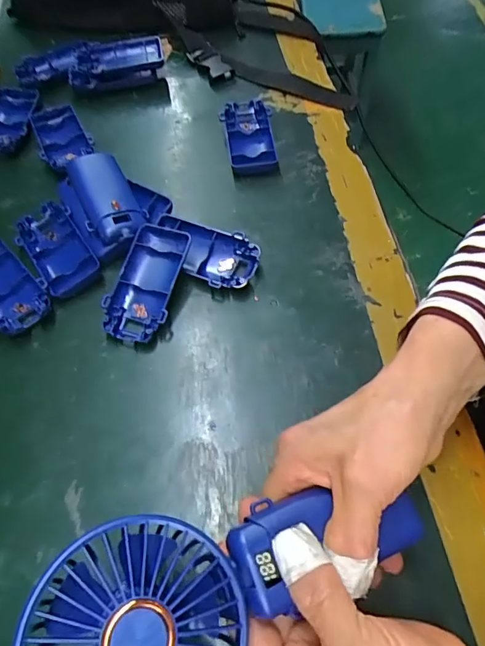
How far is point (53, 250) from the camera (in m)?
0.361
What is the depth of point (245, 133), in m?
0.430
